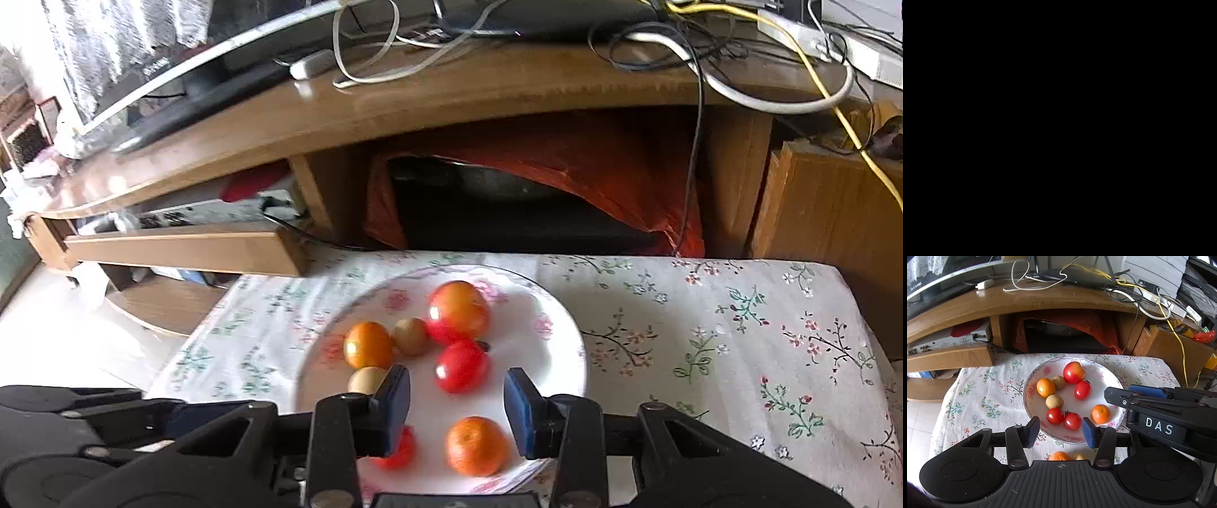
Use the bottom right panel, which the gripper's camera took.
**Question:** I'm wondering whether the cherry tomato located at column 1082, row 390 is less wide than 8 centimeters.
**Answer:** Yep

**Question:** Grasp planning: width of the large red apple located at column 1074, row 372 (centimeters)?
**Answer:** Approx. 4 centimeters

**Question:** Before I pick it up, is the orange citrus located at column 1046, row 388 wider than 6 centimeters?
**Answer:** Nope

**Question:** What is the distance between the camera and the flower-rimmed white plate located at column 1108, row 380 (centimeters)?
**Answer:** Approx. 28 centimeters

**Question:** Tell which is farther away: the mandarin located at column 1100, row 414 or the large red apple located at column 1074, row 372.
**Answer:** The large red apple

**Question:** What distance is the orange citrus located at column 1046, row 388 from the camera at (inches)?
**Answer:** Approx. 10 inches

